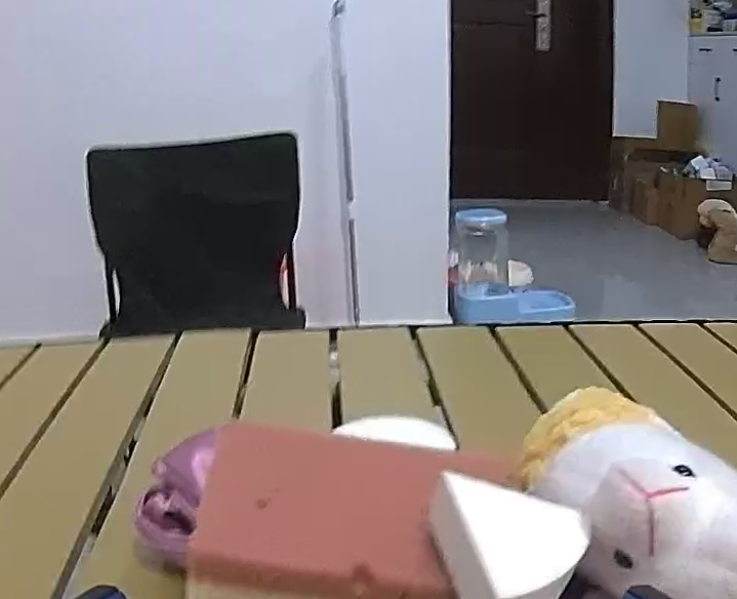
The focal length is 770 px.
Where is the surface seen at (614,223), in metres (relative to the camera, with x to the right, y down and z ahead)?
(1.220, -0.402, 3.686)

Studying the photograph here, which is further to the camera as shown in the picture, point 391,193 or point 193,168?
point 391,193

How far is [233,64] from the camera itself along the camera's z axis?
1672mm

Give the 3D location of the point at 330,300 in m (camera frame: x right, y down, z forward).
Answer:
(-0.090, 0.000, 1.829)

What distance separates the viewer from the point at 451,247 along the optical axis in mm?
1881

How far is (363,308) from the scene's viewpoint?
1.837m

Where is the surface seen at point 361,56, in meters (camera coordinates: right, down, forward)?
(-0.017, -0.551, 1.678)

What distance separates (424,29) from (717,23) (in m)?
2.717

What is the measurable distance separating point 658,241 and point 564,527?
11.035 ft

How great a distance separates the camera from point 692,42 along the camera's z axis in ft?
12.644

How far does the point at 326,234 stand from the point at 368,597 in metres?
1.613

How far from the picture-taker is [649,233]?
346.6 cm

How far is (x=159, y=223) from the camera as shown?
1.270 metres

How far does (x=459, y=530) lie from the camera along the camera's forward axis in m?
0.189

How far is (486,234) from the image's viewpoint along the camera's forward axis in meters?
1.864

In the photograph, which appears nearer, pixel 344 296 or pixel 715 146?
pixel 344 296

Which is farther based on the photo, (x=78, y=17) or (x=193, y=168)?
(x=78, y=17)

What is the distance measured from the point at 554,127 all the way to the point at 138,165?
3.164 meters

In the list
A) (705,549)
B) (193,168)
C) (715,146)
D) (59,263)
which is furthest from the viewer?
(715,146)

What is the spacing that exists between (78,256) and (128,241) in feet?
1.901

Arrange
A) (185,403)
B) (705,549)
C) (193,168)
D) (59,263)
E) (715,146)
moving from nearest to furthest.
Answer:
(705,549) → (185,403) → (193,168) → (59,263) → (715,146)

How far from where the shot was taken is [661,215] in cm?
351.9

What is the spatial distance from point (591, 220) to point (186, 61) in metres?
2.547
